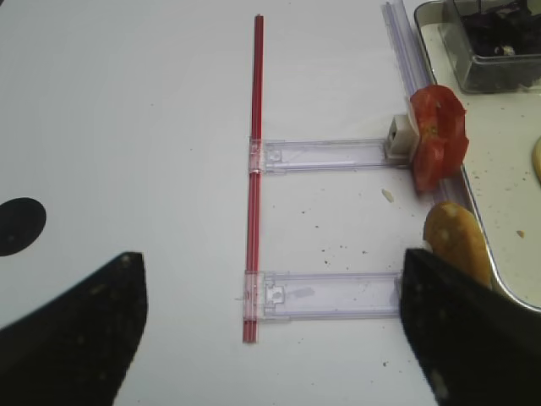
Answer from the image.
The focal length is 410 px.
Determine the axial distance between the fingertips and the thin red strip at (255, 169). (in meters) 0.278 m.
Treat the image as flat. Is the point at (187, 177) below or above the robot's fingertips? Above.
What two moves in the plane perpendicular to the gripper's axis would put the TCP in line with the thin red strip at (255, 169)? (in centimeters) 1.3 cm left and 6.4 cm down.
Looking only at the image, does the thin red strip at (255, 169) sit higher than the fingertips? Yes.
